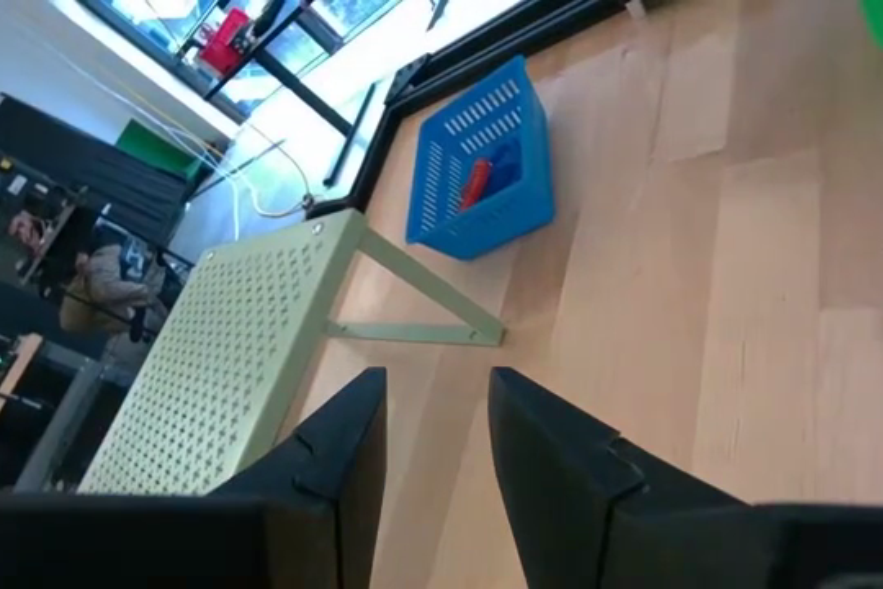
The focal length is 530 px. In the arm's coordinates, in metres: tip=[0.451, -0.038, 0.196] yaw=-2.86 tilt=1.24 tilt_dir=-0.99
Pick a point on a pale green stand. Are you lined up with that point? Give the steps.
Pale green stand: pixel (213, 391)
Spot straight below the gripper: below the image
Error right in the image ~ -0.199 m
Error up in the image ~ 0.120 m
Image right, in the arm's axes = (cos(yaw), sin(yaw)) = (cos(-2.86), sin(-2.86)) = (-0.961, -0.278)
Image up, in the arm's axes = (-sin(yaw), cos(yaw)) = (0.278, -0.961)
Move = error right * image right + error up * image up = -0.199 * (-0.961, -0.278) + 0.120 * (0.278, -0.961) = (0.225, -0.060) m
Target = tip + move = (0.451, -0.038) + (0.225, -0.060) = (0.676, -0.098) m
Distance to move = sqrt(0.225**2 + (-0.060)**2) = 0.233 m
Lined up (within 0.02 m)? 0.233 >= 0.02, so no
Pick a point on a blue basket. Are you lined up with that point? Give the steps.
Blue basket: pixel (489, 123)
Spot straight below the gripper: below the image
Error right in the image ~ -0.031 m
Error up in the image ~ 0.399 m
Image right, in the arm's axes = (cos(yaw), sin(yaw)) = (cos(-2.86), sin(-2.86)) = (-0.961, -0.278)
Image up, in the arm's axes = (-sin(yaw), cos(yaw)) = (0.278, -0.961)
Move = error right * image right + error up * image up = -0.031 * (-0.961, -0.278) + 0.399 * (0.278, -0.961) = (0.141, -0.375) m
Target = tip + move = (0.451, -0.038) + (0.141, -0.375) = (0.592, -0.413) m
Distance to move = sqrt(0.141**2 + (-0.375)**2) = 0.401 m
Lined up (within 0.02 m)? 0.401 >= 0.02, so no
